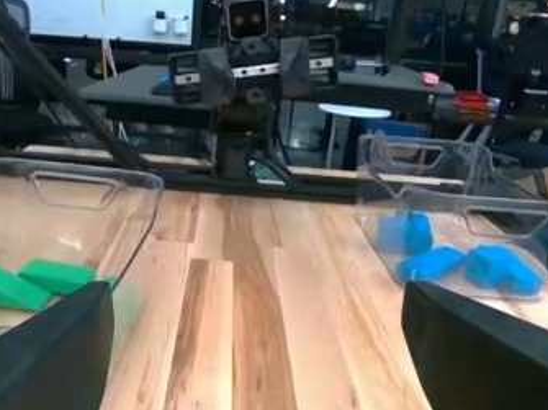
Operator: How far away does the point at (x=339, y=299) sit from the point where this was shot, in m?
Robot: 0.508 m
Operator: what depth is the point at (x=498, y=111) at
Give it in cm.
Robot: 250.3 cm
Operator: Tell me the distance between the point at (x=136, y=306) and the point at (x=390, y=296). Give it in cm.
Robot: 24.2 cm
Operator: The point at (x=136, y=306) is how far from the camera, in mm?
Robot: 450 mm
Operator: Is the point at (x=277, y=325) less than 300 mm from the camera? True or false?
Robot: False
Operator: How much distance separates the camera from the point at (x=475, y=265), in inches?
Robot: 22.5 in
